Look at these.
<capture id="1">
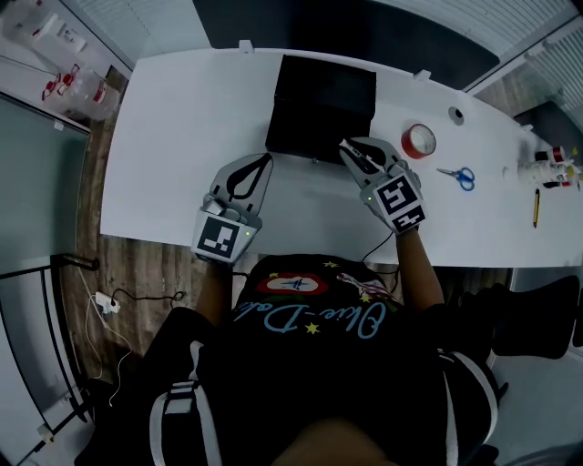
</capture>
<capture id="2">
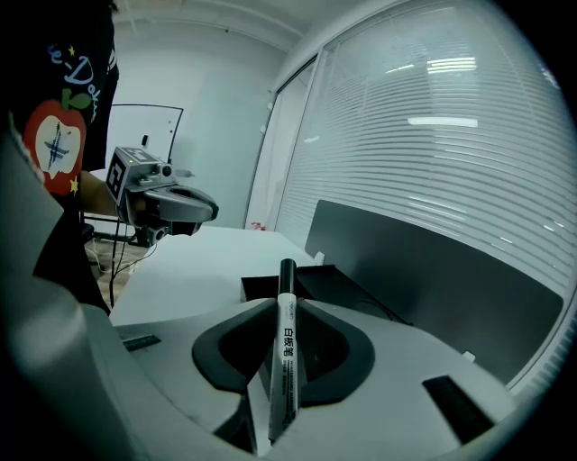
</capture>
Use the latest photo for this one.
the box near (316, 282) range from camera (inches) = 11.2
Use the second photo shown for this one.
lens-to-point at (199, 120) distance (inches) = 43.2
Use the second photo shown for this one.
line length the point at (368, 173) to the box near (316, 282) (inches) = 15.5
